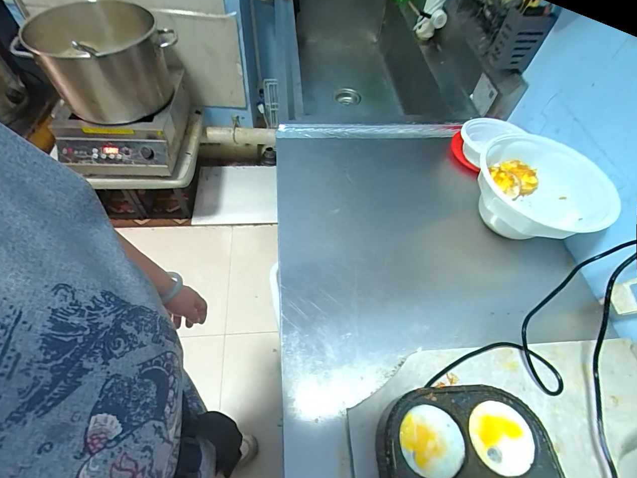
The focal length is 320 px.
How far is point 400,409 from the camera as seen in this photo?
40.9cm

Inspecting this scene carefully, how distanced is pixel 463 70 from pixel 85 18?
1.205 metres

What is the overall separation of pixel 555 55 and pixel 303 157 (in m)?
0.584

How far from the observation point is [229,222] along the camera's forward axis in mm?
1575

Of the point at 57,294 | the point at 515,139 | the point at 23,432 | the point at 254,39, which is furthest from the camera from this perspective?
the point at 254,39

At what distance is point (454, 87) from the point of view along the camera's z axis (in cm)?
96.8

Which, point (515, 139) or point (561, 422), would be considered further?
point (515, 139)

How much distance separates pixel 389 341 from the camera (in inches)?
21.37

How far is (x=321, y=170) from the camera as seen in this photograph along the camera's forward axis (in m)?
0.767

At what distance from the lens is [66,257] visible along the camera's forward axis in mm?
188

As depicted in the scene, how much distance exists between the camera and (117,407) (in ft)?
0.601

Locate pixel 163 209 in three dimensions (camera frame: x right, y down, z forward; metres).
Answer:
(-0.770, -0.146, 1.584)

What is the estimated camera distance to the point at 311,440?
45.5cm

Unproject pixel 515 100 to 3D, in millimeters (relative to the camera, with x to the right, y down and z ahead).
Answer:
(475, -334, 791)

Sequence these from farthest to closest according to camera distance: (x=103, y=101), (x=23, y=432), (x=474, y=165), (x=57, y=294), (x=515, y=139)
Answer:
1. (x=103, y=101)
2. (x=474, y=165)
3. (x=515, y=139)
4. (x=57, y=294)
5. (x=23, y=432)

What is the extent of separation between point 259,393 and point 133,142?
3.401 ft

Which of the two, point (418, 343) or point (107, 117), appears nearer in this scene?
point (418, 343)

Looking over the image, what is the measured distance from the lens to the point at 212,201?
164.2 cm

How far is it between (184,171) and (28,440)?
4.304 feet

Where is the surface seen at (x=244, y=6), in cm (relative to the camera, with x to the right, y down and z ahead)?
(-32.7, -101.9, 141.9)

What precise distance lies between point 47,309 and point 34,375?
0.033 m

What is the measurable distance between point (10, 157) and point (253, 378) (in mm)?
1184
